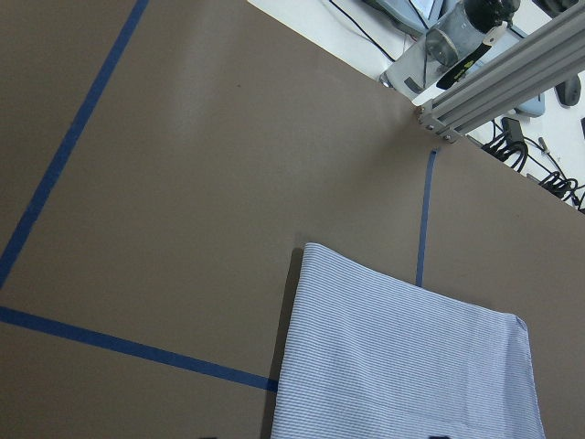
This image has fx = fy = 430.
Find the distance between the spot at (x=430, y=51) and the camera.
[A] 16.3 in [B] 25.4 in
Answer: B
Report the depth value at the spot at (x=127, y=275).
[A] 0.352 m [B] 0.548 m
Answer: A
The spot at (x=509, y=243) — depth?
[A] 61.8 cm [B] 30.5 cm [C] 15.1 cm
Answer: A
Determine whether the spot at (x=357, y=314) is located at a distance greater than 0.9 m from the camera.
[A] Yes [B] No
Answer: B
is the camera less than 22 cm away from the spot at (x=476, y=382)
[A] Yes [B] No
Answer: B
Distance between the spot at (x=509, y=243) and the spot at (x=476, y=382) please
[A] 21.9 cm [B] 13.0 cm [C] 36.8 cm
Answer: A
